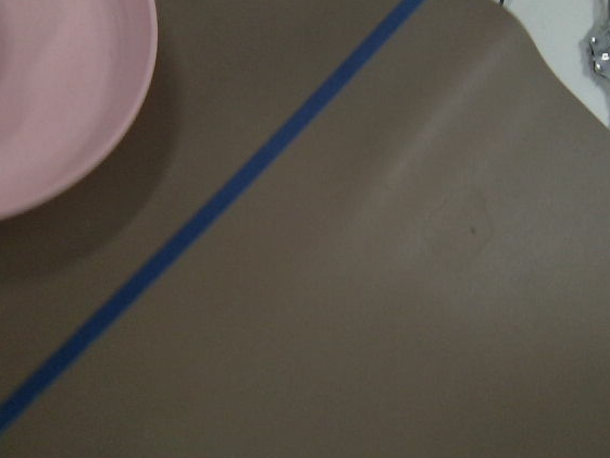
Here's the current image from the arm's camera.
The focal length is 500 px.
**Question:** Give an estimate of the distance between the spot at pixel (x=295, y=422) and the spot at pixel (x=85, y=392).
A. 65.1 centimeters
B. 19.7 centimeters
C. 10.9 centimeters
D. 35.9 centimeters
**Answer:** C.

**Question:** how far between the spot at pixel (x=55, y=398) and the spot at pixel (x=287, y=313)
A. 41.1 centimeters
B. 6.7 centimeters
C. 22.5 centimeters
D. 12.3 centimeters
**Answer:** D.

**Question:** If I drew a straight line from the spot at pixel (x=268, y=99) to the spot at pixel (x=3, y=1), how long would it be?
A. 14.4 centimeters
B. 8.1 centimeters
**Answer:** A.

**Question:** From where this photo was taken, how far away is the spot at pixel (x=268, y=99)?
A. 28.8 centimeters
B. 17.0 centimeters
**Answer:** A.

